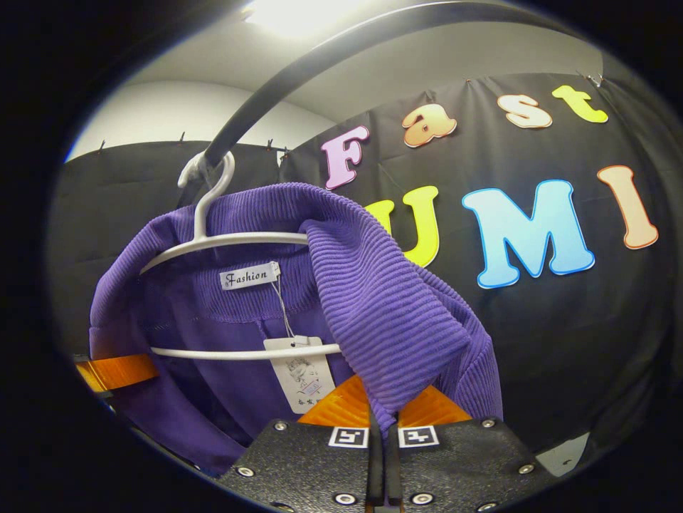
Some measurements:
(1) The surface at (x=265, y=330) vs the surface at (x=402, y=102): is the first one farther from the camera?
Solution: no
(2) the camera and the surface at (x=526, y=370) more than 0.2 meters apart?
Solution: yes
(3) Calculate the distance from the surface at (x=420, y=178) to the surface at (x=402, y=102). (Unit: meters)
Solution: 0.497 meters
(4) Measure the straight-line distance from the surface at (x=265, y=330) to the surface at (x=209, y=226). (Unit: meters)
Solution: 0.103 meters
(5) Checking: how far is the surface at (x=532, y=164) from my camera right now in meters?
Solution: 0.456 meters
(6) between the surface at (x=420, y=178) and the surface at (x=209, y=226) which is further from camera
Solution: the surface at (x=420, y=178)
